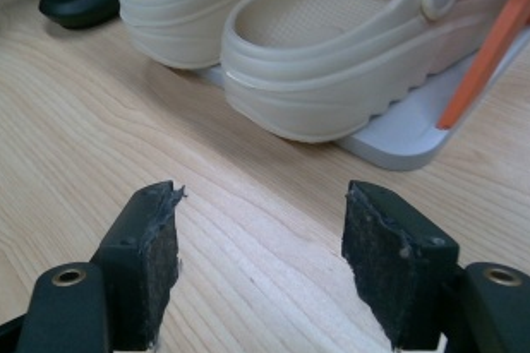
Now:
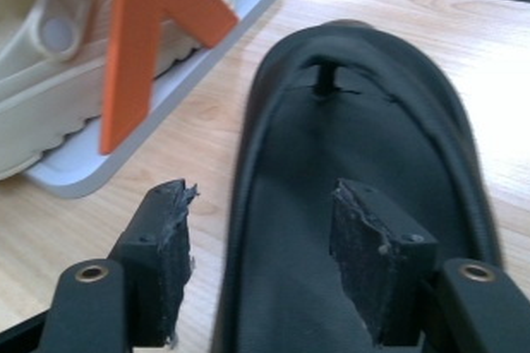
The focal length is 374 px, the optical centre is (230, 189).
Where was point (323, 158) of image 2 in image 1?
out of view
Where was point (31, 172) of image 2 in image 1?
[357, 136]
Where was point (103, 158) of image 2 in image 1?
[443, 132]
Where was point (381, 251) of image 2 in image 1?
on the gripper
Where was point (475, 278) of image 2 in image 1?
on the gripper
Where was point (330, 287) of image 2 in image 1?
out of view
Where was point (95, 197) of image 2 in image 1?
[425, 174]
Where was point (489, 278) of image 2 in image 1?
on the gripper
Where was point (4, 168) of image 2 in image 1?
[341, 128]
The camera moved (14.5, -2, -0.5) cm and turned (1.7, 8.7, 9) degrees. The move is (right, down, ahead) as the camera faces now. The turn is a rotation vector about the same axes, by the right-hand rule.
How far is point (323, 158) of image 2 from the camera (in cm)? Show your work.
In image 1: out of view, so can't triangulate
Depth by eye ≈ 20.3 cm
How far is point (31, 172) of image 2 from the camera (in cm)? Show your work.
In image 1: (357, 136)
Lens distortion: small
Corrected for the turn = (357, 136) rotated by (-1.7, -8.7, -9) degrees = (288, 135)
Parallax in x = 288 - 31 = 257 px
Pixels from centre = 288 - 230 = 58 px
Depth = (focal length * move right - pixels from centre * move ahead) / parallax = (374 * 14.5 - 58 * (-0.5)) / 257 = (5423 - (-29)) / 257 = 5452 / 257 = 21.2 cm
